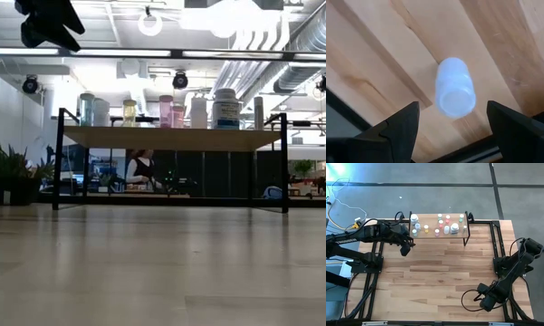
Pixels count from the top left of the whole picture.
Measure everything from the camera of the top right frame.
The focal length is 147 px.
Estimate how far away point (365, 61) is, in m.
0.16
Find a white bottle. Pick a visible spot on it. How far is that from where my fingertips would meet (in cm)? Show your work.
Where the fingertips would meet: at (455, 107), depth ≈ 10.9 cm
White bottle: at (455, 88), depth ≈ 10.6 cm
Forward = object depth - fingertip depth = 10.6 - 10.9 = -0.3 cm
Right of the fingertips ≈ -0.1 cm
Down from the fingertips ≈ -1.4 cm
Straight-line distance = sqrt(forward^2 + right^2 + down^2) = sqrt((-0.3)^2 + (-0.1)^2 + (-1.4)^2) = 1.4 cm
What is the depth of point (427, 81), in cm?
17.4
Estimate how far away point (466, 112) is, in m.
0.11
